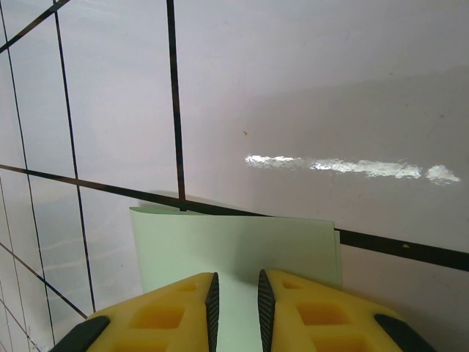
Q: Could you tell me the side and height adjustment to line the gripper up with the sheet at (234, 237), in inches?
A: Left: 0.1 inches, up: 0.4 inches.
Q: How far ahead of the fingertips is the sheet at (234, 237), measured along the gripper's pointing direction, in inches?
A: 0.5 inches.
